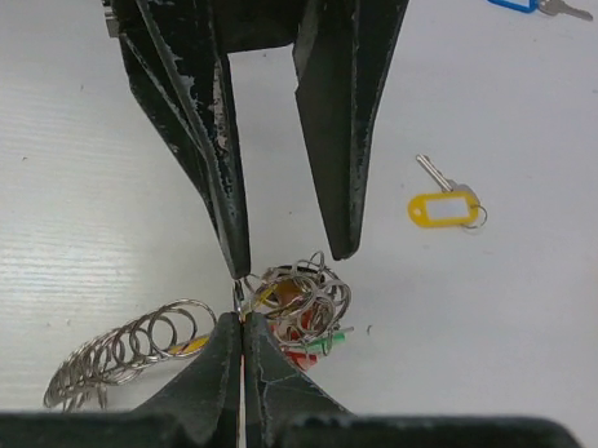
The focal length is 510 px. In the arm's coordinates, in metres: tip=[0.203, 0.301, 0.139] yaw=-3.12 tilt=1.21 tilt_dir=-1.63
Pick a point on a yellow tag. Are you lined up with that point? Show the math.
Yellow tag: at (455, 208)
Spot straight below the gripper: (194, 370)
Offset right in the image: about 0.168 m
Offset up in the image: about 0.107 m
Image right, in the arm's axes = (cos(yaw), sin(yaw)) = (cos(-3.12), sin(-3.12)) = (-1.000, -0.022)
Image up, in the arm's axes = (-sin(yaw), cos(yaw)) = (0.022, -1.000)
Move = offset right * image right + offset up * image up = 0.168 * (-1.000, -0.022) + 0.107 * (0.022, -1.000) = (-0.166, -0.111) m
Target = tip + move = (0.203, 0.301) + (-0.166, -0.111) = (0.037, 0.190) m
Length of the move = sqrt((-0.166)^2 + (-0.111)^2) = 0.200 m
Lined up (within 0.02 m)? 0.200 >= 0.02, so no
